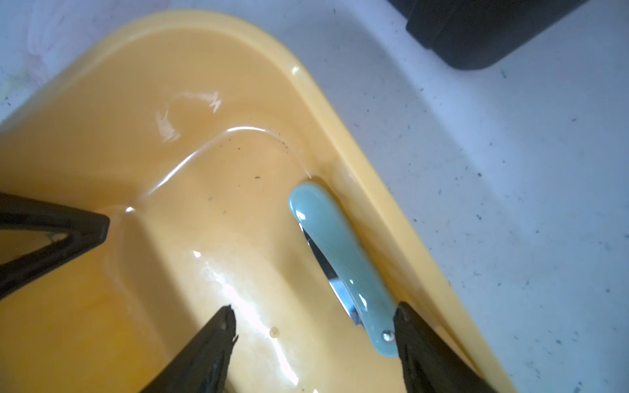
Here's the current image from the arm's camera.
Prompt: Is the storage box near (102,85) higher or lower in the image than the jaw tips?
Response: In the image, the storage box near (102,85) appears higher than the jaw tips.

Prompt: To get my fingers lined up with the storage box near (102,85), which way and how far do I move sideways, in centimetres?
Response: From here, 7 centimetres left.

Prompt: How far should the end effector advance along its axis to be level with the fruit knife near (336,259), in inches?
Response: Around 1 inch to go.

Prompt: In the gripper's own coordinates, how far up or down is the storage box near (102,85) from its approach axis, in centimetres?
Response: Go 8 centimetres up.

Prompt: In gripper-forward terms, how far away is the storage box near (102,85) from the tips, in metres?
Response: Looks like 0.02 metres.

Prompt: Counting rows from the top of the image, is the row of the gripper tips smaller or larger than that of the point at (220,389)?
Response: The row number is smaller for the gripper tips.

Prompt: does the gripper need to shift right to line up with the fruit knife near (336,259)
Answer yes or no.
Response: yes

